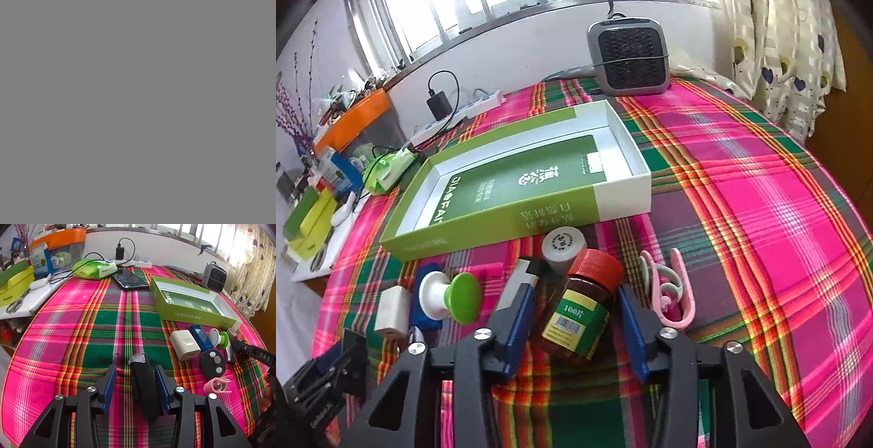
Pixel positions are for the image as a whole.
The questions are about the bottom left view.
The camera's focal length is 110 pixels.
Checking: how far is the open green box at (193, 310) from my camera right now? Reply in plain English.
=> Measured from the camera, the open green box at (193, 310) is 6.9 inches away.
Let me know the depth of the surface at (113, 413). Reply in plain English.
=> The estimated depth of the surface at (113, 413) from the camera is 3.5 inches.
Now find how far the white charger cube at (183, 344) is from the small heater at (214, 277). Reply in plain English.
=> Measured point to point, the small heater at (214, 277) and the white charger cube at (183, 344) are 16.0 inches apart.
Camera-to-small heater at (214, 277) range? Reply in plain English.
=> The camera's distance to the small heater at (214, 277) comes out to 13.1 inches.
Next, the distance between the open green box at (193, 310) and the surface at (80, 326). Reply in plain English.
=> A straight line from the open green box at (193, 310) to the surface at (80, 326) would be 7.4 inches long.
